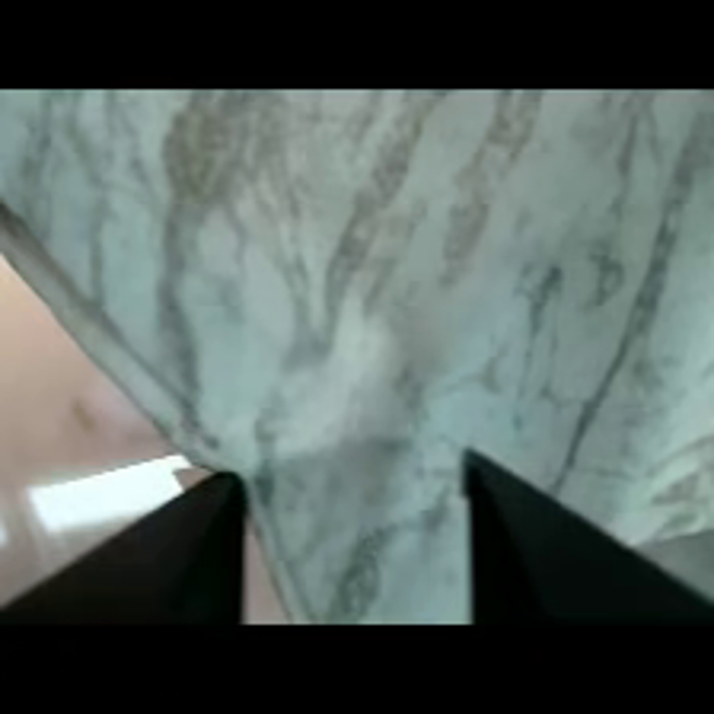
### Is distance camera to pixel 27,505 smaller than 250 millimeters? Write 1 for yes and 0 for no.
1

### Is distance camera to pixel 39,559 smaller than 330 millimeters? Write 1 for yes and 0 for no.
1

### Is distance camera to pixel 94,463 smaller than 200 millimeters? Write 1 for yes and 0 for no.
1

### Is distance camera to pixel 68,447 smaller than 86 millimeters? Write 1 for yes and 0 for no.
0

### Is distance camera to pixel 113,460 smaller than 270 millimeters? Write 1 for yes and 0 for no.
1

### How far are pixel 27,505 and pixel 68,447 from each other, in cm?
That's roughly 1.3 centimeters.

